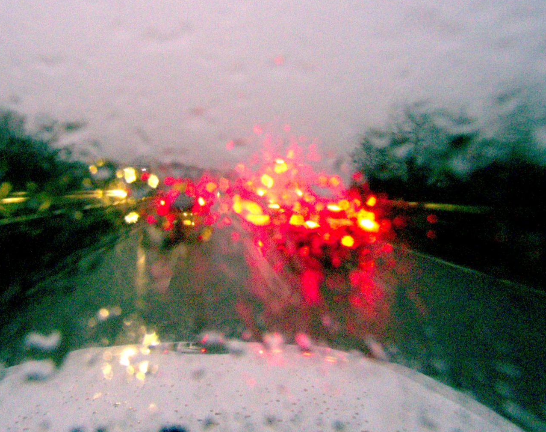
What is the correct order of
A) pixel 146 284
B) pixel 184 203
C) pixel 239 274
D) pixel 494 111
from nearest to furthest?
pixel 146 284
pixel 239 274
pixel 184 203
pixel 494 111

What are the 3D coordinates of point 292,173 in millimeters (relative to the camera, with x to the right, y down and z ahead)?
(726, -1945, 19374)

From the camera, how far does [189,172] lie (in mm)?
10999

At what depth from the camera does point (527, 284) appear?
7.29 meters

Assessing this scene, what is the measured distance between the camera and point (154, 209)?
10856 mm

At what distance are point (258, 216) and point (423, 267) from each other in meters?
11.5

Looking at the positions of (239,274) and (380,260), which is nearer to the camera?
(239,274)

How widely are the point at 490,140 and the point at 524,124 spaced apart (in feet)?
6.98

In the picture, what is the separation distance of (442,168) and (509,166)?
2.42 meters

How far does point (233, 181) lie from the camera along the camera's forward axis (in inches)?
2341

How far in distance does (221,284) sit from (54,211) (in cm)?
511

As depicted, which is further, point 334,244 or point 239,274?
point 334,244

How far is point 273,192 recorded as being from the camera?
19.3 meters

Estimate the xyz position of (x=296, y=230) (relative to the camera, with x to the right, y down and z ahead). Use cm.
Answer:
(42, 30, 933)

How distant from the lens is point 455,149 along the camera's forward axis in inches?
1204

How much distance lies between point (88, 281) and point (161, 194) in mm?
4970

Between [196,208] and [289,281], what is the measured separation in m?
4.98

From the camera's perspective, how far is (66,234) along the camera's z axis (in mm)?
10385

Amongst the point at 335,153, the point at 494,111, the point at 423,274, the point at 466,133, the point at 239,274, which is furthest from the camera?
the point at 466,133

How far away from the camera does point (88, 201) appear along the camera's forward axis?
11761 millimetres

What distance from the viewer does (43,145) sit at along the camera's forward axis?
4076 centimetres

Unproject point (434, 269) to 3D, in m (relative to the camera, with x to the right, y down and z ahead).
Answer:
(2.78, 0.92, 8.25)

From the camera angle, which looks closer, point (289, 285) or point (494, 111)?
point (289, 285)
